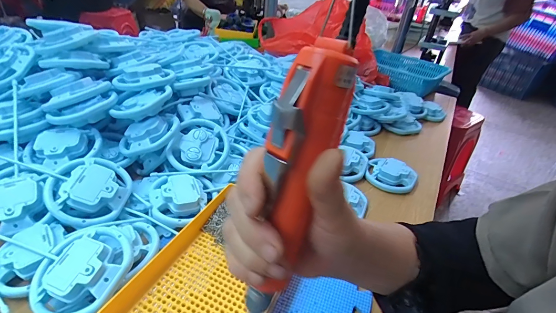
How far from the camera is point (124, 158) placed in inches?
19.42

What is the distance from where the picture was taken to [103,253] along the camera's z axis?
0.330 m

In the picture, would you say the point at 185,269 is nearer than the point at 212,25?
Yes

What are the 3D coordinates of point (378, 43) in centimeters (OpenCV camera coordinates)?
(48.5, -54.5, 143.3)

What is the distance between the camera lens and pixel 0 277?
344 mm

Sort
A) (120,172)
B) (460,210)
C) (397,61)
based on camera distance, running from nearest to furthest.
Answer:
1. (120,172)
2. (397,61)
3. (460,210)

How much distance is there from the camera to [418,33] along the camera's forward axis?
2.404 meters

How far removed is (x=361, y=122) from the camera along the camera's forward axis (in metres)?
0.770

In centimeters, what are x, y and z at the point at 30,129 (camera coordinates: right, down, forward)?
(-38.0, -4.2, 45.7)

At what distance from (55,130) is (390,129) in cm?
73.4

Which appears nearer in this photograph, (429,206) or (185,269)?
(185,269)

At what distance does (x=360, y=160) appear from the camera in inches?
23.99

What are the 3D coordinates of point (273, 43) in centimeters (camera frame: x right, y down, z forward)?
(-1.7, -44.0, 116.1)

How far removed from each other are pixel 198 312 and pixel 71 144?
0.323 meters

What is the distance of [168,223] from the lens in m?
0.422

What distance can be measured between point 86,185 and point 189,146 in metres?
0.160

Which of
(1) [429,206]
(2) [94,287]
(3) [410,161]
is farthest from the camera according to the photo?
(3) [410,161]

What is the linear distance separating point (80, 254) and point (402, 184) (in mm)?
525

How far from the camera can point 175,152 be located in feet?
1.672

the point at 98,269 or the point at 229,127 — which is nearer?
the point at 98,269

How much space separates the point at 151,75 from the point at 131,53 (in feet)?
0.354

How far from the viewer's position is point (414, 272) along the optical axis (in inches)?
10.25

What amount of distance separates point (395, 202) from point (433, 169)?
186 mm
